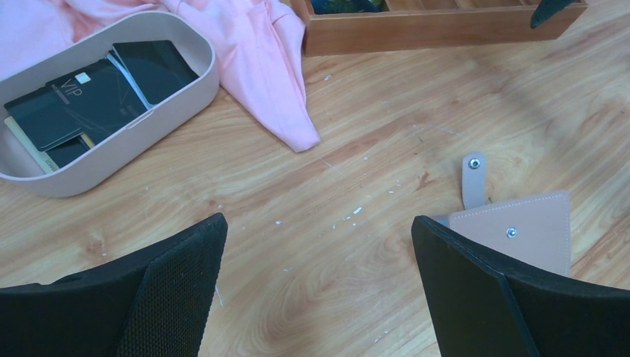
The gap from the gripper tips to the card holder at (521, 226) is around 186 mm.
